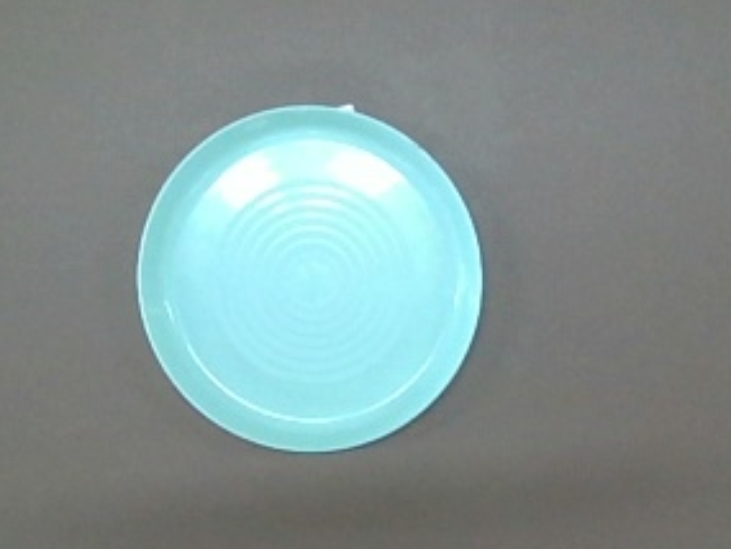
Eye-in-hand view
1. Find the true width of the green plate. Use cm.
18.6
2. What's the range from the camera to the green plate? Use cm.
54.1
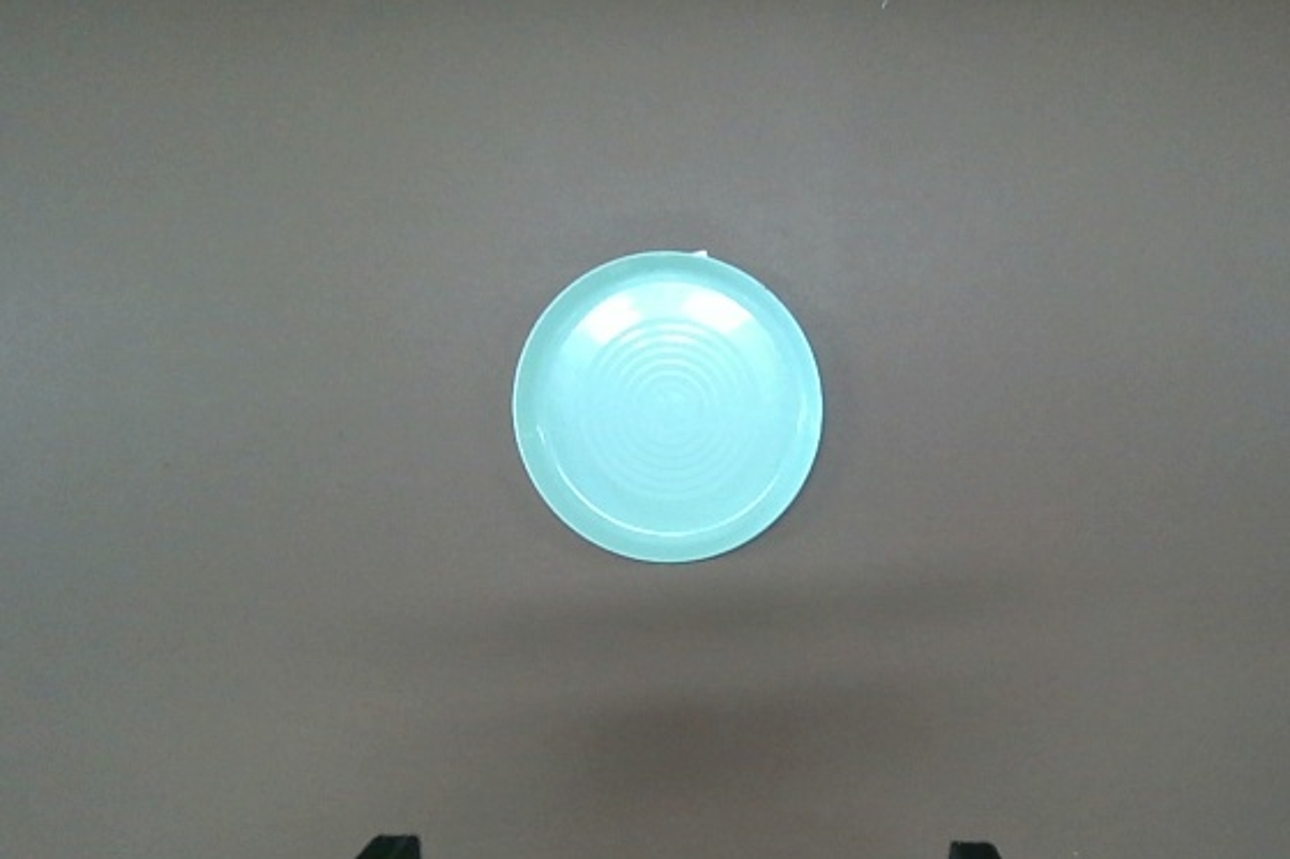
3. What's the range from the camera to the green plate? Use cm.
54.1
